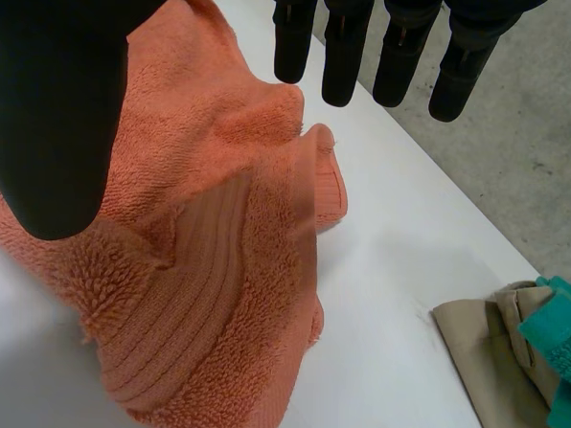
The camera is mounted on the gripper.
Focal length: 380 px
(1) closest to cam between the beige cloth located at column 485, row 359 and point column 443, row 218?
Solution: The beige cloth located at column 485, row 359 is the nearer one.
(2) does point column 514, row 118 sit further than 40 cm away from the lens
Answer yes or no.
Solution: yes
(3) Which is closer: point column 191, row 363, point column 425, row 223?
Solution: It's point column 191, row 363.
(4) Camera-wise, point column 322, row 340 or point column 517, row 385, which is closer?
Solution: Closer: point column 322, row 340
